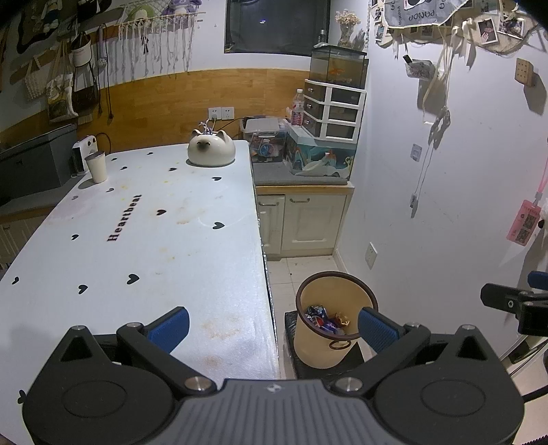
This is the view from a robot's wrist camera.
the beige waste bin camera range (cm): 72.3
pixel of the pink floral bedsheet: no pink floral bedsheet in this image
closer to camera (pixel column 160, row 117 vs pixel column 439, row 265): pixel column 439, row 265
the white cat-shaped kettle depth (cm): 79.0
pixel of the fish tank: column 337, row 68
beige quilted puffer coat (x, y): not found
